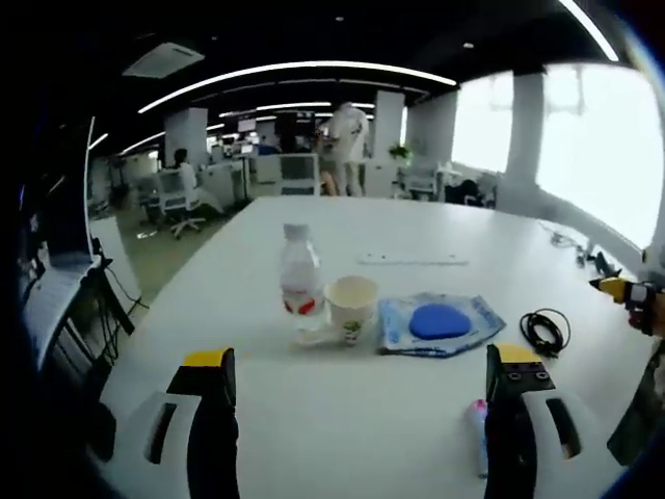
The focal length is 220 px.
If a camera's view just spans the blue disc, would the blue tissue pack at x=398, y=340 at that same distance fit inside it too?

No.

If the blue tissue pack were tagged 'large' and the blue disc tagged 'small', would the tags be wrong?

No.

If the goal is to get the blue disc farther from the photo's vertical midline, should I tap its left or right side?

Left.

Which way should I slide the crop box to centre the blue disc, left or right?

Right.

